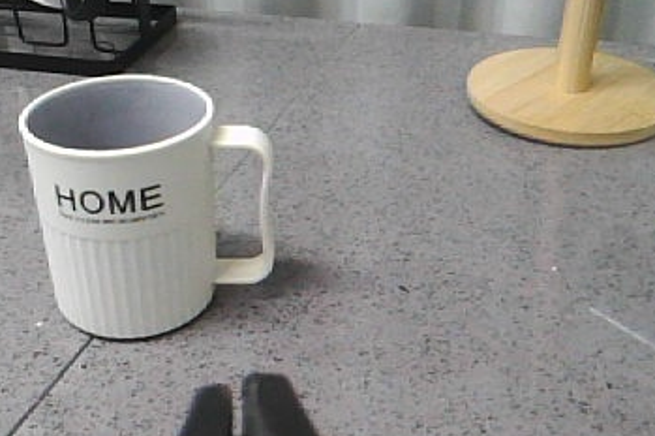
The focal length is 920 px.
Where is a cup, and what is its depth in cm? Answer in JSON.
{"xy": [92, 179], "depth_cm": 36.8}
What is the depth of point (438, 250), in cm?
46.7
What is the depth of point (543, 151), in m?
0.554
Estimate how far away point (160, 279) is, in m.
0.398
